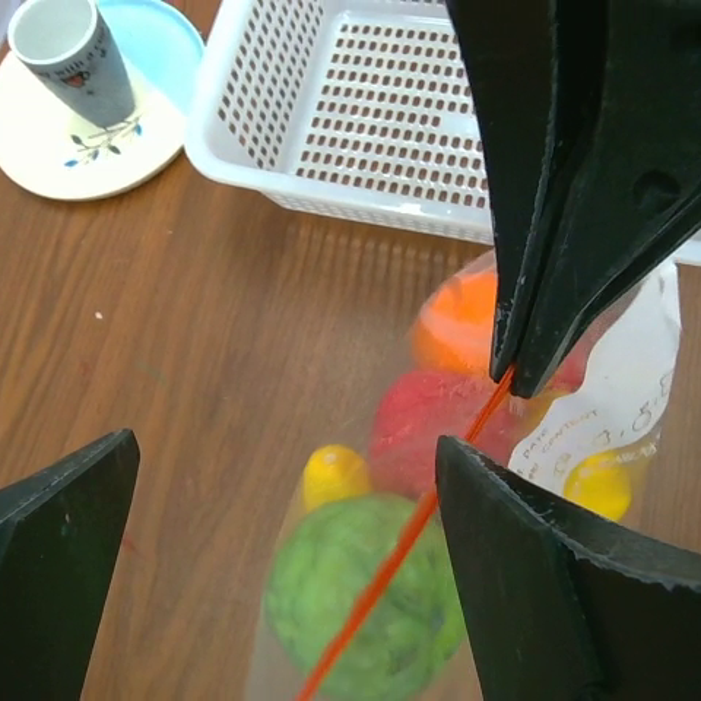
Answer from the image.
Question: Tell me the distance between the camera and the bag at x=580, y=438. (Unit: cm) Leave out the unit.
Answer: 20.4

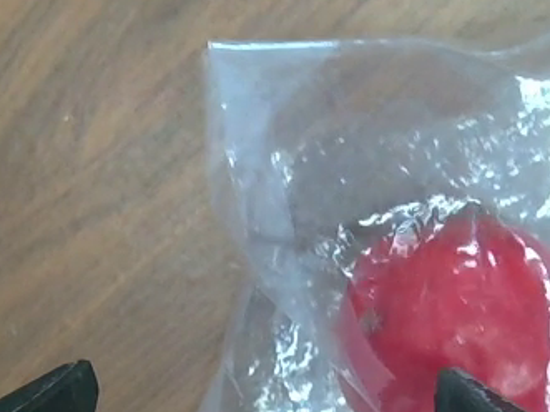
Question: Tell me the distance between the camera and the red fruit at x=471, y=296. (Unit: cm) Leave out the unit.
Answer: 16.3

